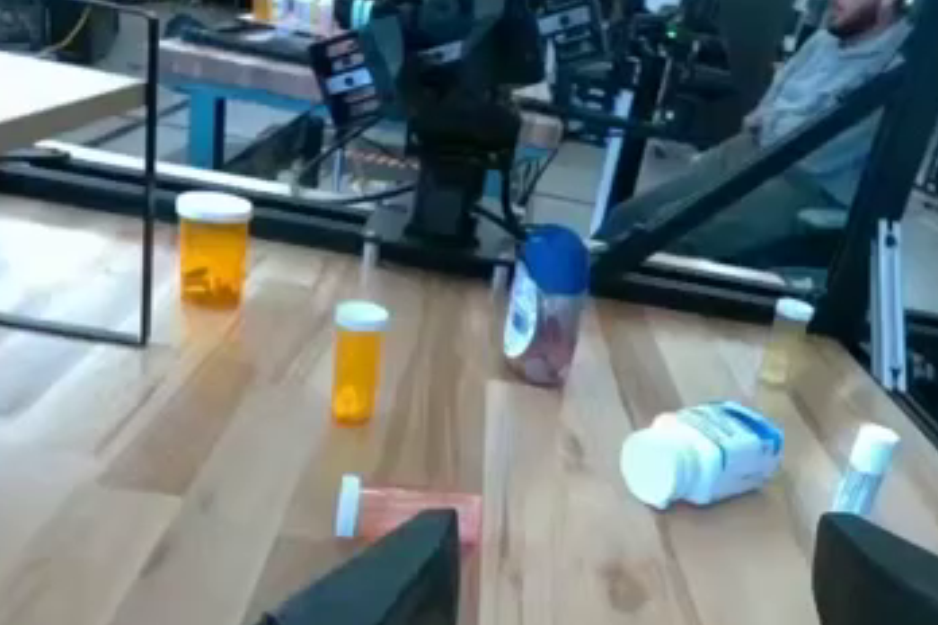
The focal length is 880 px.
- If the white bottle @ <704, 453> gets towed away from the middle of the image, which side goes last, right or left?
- Left
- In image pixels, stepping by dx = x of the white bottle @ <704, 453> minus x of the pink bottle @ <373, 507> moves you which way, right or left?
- Right
